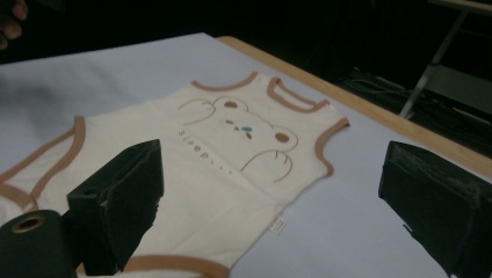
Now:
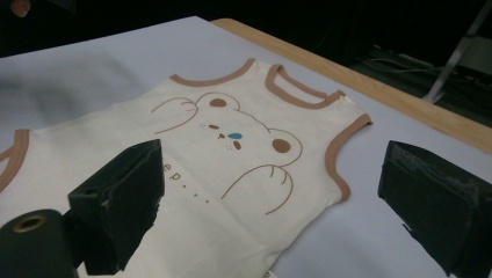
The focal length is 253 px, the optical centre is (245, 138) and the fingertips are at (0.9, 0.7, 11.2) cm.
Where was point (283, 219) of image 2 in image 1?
[286, 185]
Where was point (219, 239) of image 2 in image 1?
[241, 196]
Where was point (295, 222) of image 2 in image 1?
[295, 187]
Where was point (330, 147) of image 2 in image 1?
[318, 140]
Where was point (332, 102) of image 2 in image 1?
[320, 108]
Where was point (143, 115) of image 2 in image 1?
[172, 111]
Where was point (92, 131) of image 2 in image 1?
[134, 121]
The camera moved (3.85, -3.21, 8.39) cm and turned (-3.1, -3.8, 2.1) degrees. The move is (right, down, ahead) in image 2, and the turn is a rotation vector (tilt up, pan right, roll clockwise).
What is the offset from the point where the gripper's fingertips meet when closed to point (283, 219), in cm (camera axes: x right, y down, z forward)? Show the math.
In image 1: (286, 185)
Lens distortion: small
Without the rotation = (286, 185) rotated by (3.1, 3.8, -2.1) degrees = (304, 170)
Shift in y = 170 - 219 = -49 px
Pixels from centre = 170 - 138 = 32 px
Depth = (focal length × move down - pixels from centre × move ahead) / shift = (253 × (-3.21) - 32 × 8.39) / (-49) = (-812.13 - 268.48) / (-49) = -1080.61 / (-49) = 22.1 cm
Right of the camera = (x - centre x) × depth / focal length = (283 - 245) × 22.1 / 253 = 3.3 cm
Down from the camera = (y - centre y) × depth / focal length = (219 - 138) × 22.1 / 253 = 7.1 cm
Offset = (right, down, depth) - fingertips = (3.3, 7.1, 22.1) - (0.9, 0.7, 11.2) = (2.4, 6.4, 10.9) cm
If I closed now, would that point be between the fingertips? no
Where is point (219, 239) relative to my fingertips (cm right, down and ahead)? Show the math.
In image 1: (241, 196)
Lens distortion: small
Without the rotation = (241, 196) rotated by (3.1, 3.8, -2.1) degrees = (260, 182)
Shift in y = 182 - 239 = -57 px
Pixels from centre = 182 - 138 = 44 px
Depth = (focal length × move down - pixels from centre × move ahead) / shift = (253 × (-3.21) - 44 × 8.39) / (-57) = (-812.13 - 369.16) / (-57) = -1181.29 / (-57) = 20.7 cm
Right of the camera = (x - centre x) × depth / focal length = (219 - 245) × 20.7 / 253 = -2.1 cm
Down from the camera = (y - centre y) × depth / focal length = (239 - 138) × 20.7 / 253 = 8.3 cm
Offset = (right, down, depth) - fingertips = (-2.1, 8.3, 20.7) - (0.9, 0.7, 11.2) = (-3.0, 7.6, 9.5) cm
If I closed now, would that point be between the fingertips? no
